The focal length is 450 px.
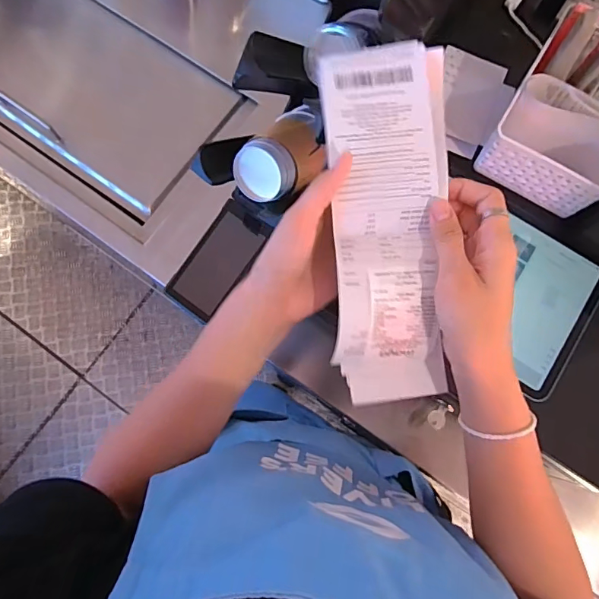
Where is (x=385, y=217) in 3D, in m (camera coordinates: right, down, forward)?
(0.065, -0.062, 0.341)

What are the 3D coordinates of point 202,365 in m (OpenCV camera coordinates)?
(-0.077, 0.052, 0.357)

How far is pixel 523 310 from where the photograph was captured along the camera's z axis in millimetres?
489

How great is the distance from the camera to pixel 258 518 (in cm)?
26.2

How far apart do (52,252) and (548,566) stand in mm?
1543

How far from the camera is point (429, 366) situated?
0.37 meters

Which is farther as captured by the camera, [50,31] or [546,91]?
[50,31]

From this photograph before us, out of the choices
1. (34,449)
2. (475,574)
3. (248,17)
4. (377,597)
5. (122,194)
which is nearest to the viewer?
(377,597)

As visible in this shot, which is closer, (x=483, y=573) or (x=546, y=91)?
(x=483, y=573)

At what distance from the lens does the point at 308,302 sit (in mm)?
360

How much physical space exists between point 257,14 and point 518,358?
2.904 ft

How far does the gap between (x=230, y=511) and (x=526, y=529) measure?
22.7 cm

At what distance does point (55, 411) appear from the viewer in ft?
4.43

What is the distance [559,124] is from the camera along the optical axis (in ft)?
1.46

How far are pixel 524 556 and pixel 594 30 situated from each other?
1.509 feet

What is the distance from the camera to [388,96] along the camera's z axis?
1.136 ft

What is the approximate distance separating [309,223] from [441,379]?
6.62 inches

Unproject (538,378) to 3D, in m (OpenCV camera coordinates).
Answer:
(0.249, 0.082, 0.468)

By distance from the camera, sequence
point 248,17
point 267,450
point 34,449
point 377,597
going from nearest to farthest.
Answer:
point 377,597 → point 267,450 → point 248,17 → point 34,449

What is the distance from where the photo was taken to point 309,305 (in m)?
0.36

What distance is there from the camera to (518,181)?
1.630 feet

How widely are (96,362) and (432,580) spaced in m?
1.36

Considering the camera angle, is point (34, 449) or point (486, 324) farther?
point (34, 449)
